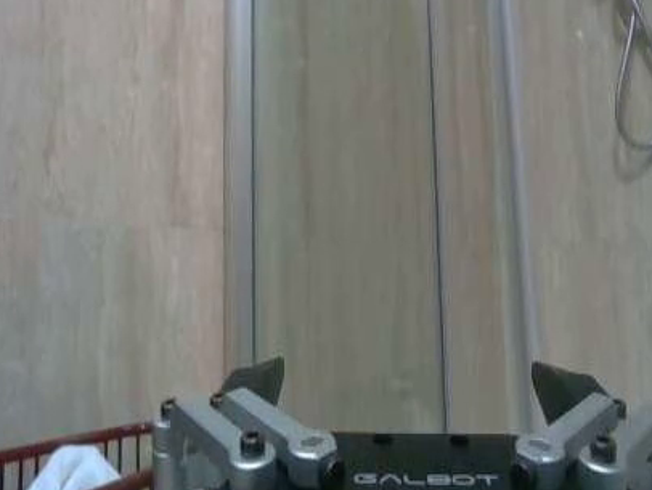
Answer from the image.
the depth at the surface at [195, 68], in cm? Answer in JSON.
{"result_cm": 87.6}
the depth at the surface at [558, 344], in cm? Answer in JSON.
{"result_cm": 129.5}
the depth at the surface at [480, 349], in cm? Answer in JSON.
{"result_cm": 127.2}
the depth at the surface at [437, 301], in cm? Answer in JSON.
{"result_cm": 62.5}
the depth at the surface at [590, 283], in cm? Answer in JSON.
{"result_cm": 124.7}
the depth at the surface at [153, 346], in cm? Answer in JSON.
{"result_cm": 80.8}
